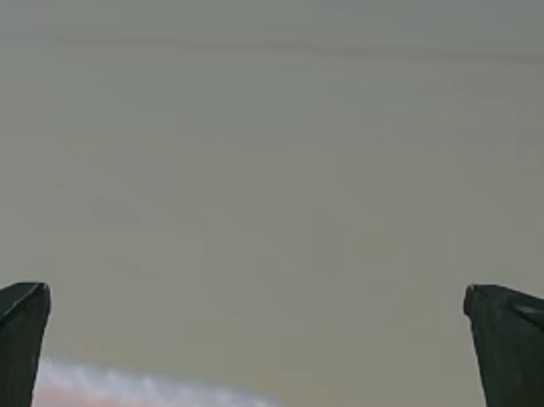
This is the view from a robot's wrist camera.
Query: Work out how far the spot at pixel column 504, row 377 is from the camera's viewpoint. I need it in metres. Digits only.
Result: 0.113
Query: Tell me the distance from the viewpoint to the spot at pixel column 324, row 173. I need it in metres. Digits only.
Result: 0.331
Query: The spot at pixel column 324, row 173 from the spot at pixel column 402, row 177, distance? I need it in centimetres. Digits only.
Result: 3.1
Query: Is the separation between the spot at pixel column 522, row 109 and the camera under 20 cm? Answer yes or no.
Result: No
